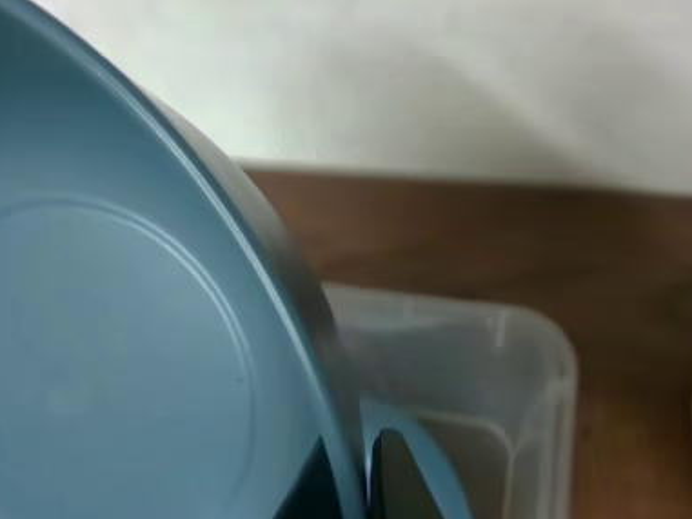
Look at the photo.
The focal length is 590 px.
Looking at this photo, is pixel (x=71, y=262) or pixel (x=580, y=53) farther from where the picture was taken? Answer in JSON.
Answer:
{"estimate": "pixel (x=580, y=53)"}
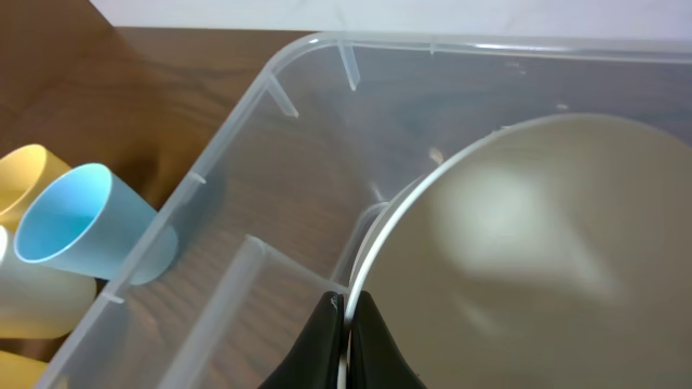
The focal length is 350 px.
Looking at this photo, is pixel (x=49, y=146) or pixel (x=266, y=348) farther from where the picture was taken? Answer in JSON.
Answer:
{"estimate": "pixel (x=49, y=146)"}
